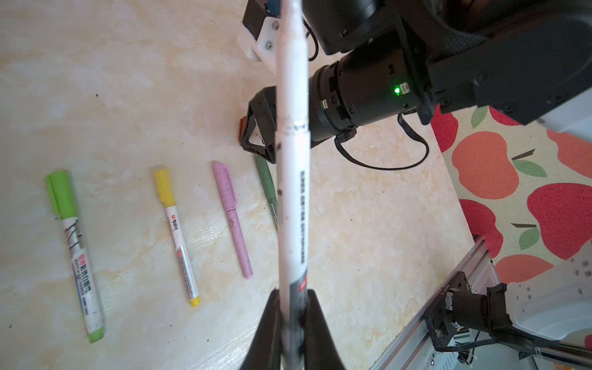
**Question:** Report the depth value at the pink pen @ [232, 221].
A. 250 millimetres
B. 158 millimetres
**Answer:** A.

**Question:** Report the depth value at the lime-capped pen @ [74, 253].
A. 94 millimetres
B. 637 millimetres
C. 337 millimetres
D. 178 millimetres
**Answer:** D.

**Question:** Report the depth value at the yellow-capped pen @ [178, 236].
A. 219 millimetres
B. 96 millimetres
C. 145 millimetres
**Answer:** A.

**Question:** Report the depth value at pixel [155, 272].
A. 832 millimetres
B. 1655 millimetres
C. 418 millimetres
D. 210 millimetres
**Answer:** D.

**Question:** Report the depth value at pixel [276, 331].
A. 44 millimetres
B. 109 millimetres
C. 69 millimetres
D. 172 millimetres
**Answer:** C.

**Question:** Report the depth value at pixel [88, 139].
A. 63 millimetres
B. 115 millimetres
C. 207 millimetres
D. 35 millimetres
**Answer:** C.

